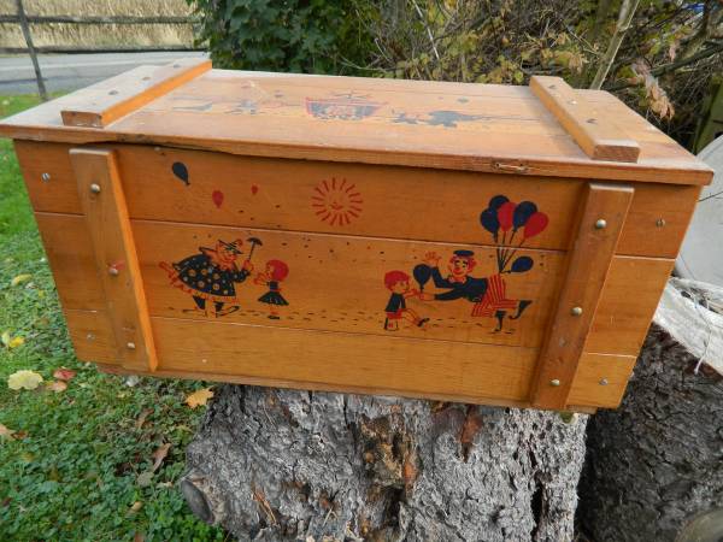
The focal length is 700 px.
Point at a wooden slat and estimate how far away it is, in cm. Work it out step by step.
Location: (372, 184)
Endpoints: (25, 175), (686, 223)
Span in the image = √((686 − 25)² + (223 − 175)²) = 663 px
Physical span ≈ 74.4 cm
Depth = focal length × physical span ÷ span in the image = 700 × 74.4 ÷ 663 = 78.6 cm
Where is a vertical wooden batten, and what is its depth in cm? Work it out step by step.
Location: (116, 255)
Endpoints: (89, 149), (142, 369)
Span in the image = √((142 − 89)² + (369 − 149)²) = 226 px
Physical span ≈ 26.7 cm
Depth = focal length × physical span ÷ span in the image = 700 × 26.7 ÷ 226 = 82.7 cm
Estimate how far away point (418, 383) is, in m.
0.916
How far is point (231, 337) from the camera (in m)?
0.904
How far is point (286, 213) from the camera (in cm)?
80.5
